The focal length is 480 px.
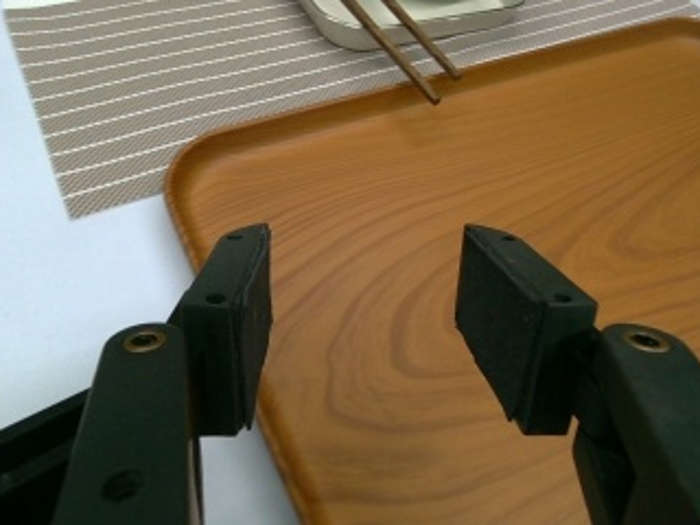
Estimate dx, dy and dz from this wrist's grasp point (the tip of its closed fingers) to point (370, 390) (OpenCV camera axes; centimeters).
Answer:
(0.1, 4.2, 5.2)

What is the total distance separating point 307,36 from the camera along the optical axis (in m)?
0.27

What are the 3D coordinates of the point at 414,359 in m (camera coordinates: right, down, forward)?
(0.023, 0.035, 0.172)

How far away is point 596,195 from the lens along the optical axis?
0.23m

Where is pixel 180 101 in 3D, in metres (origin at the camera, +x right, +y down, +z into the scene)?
(-0.082, -0.078, 0.226)

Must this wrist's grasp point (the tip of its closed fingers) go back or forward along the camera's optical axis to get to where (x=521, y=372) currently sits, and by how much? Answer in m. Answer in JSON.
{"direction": "back", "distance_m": 0.029}

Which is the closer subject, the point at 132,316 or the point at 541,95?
the point at 132,316

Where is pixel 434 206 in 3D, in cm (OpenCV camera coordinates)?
(3.7, -2.5, 21.2)

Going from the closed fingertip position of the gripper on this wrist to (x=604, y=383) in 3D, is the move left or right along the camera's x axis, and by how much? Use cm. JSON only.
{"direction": "right", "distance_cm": 3.1}

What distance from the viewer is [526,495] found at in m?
0.15

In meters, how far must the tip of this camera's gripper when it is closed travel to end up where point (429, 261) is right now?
0.09

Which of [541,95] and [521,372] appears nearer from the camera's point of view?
[521,372]

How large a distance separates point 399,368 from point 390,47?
0.16m

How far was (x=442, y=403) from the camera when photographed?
0.543ft

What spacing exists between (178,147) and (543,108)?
0.19 meters

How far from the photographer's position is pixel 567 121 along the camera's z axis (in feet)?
0.86

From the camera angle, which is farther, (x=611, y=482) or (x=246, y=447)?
(x=246, y=447)

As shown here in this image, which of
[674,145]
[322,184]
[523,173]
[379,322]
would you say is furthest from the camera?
[674,145]

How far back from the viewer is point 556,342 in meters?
0.08

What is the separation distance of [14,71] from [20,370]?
6.01 inches

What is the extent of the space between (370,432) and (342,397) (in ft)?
0.05

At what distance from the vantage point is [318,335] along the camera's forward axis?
0.560 feet

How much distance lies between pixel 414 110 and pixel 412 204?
0.209 feet

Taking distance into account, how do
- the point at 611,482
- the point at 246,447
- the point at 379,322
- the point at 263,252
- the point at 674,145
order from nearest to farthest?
1. the point at 611,482
2. the point at 263,252
3. the point at 246,447
4. the point at 379,322
5. the point at 674,145

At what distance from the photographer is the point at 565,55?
0.29 meters

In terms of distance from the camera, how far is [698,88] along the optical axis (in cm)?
30.0

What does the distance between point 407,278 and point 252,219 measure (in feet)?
0.22
